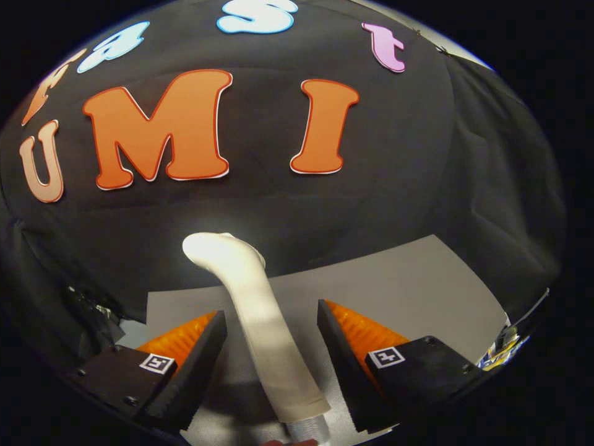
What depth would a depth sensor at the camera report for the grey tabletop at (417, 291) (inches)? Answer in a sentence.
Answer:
It's about 10.0 inches away.
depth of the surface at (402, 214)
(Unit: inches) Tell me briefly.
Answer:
Roughly 28.1 inches.
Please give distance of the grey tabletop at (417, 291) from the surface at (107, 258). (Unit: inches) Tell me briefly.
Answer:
Just about 30.7 inches.
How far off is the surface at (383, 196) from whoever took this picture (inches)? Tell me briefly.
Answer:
24.8 inches, roughly.
